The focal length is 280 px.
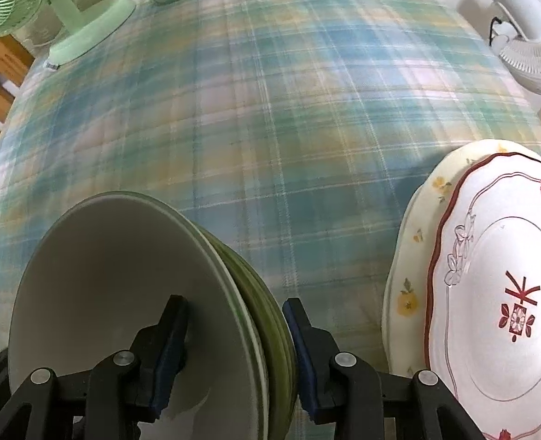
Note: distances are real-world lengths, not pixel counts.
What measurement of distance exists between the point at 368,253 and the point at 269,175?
0.08 metres

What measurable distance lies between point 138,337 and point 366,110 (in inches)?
8.16

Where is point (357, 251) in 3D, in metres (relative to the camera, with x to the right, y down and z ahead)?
(0.053, 0.019, 0.166)

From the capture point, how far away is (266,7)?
26.4 cm

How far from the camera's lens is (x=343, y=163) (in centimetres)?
18.6

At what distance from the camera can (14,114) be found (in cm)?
28.4

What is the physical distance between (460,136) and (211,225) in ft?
0.67

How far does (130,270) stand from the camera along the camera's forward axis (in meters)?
0.11

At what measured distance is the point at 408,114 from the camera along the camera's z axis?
0.639ft

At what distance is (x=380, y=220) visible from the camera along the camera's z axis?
0.17 metres

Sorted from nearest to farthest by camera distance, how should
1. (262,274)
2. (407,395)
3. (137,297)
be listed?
1. (407,395)
2. (137,297)
3. (262,274)

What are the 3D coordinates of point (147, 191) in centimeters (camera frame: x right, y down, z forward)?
(-9.1, -2.2, 19.7)

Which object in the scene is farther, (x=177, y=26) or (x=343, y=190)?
(x=177, y=26)

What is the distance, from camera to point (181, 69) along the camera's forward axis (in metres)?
0.24

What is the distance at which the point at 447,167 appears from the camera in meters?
0.13

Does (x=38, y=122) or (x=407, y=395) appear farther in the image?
(x=38, y=122)

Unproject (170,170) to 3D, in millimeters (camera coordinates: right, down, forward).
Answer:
(-74, -37, 200)

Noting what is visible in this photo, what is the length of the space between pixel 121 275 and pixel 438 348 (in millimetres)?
142

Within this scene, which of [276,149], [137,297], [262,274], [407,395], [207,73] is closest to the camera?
[407,395]

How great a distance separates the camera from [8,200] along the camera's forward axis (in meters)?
0.22

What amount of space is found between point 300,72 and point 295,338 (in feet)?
0.69

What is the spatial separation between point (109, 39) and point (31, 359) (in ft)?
1.33

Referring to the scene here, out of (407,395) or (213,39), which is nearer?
(407,395)
